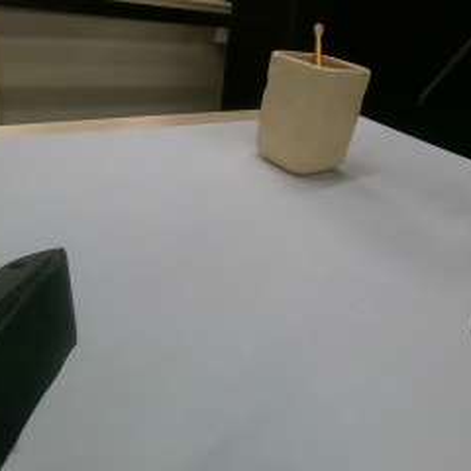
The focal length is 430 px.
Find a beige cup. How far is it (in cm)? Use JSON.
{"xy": [311, 112], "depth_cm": 40.5}
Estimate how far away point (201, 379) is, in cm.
20.3
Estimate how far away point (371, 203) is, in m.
0.418
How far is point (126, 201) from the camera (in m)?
0.341
